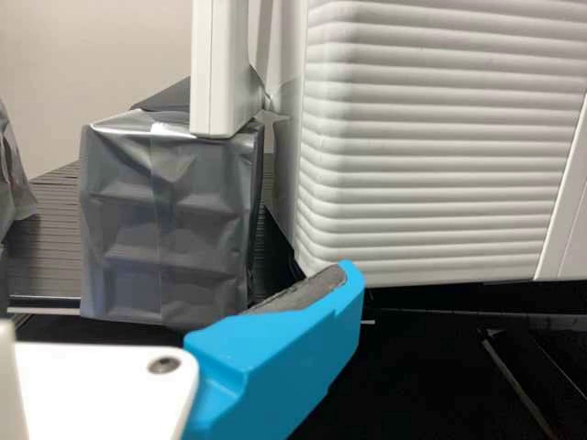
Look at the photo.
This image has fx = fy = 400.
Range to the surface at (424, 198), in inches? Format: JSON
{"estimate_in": 7.5}
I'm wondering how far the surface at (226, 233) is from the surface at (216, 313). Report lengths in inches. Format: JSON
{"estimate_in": 2.0}
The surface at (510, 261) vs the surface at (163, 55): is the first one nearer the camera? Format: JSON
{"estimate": true}
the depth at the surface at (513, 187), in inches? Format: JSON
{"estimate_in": 7.7}
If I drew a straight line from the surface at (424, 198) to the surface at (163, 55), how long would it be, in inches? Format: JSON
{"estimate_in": 26.4}
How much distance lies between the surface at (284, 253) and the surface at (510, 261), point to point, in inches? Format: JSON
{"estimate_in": 6.3}
